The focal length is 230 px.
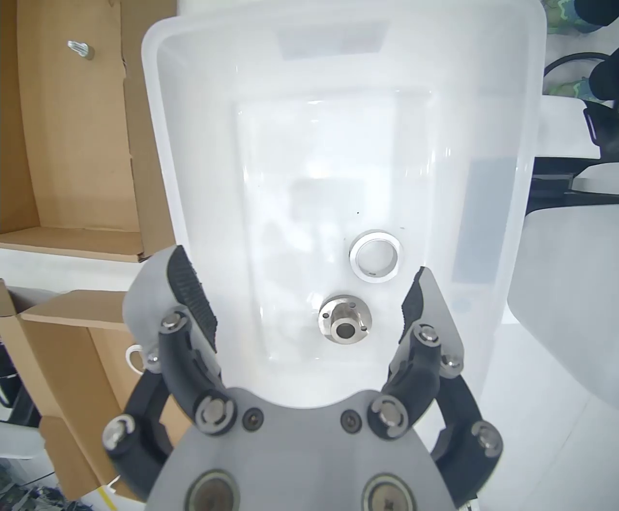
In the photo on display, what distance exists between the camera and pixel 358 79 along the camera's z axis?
0.187 meters

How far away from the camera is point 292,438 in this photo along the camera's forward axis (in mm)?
55

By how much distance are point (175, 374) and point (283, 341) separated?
209 mm

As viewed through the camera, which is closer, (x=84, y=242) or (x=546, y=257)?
(x=84, y=242)

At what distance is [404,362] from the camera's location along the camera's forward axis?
77 millimetres

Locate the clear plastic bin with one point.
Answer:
(163,145)

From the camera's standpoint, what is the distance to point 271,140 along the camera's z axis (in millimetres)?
209

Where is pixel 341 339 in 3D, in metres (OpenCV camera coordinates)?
(0.040, 0.080, 0.229)

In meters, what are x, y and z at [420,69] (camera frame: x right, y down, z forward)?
(0.096, -0.153, 0.178)

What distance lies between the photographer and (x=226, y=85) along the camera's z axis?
200 mm

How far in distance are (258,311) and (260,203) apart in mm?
118

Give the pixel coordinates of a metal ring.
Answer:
(376,255)

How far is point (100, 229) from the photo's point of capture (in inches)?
9.83

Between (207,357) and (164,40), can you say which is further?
(164,40)

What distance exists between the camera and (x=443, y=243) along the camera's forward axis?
21.4 centimetres

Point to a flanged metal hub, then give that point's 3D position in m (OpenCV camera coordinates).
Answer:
(345,325), at (0.043, 0.066, 0.227)

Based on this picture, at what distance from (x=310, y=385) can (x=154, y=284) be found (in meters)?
0.251

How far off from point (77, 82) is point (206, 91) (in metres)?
0.140

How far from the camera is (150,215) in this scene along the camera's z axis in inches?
7.22
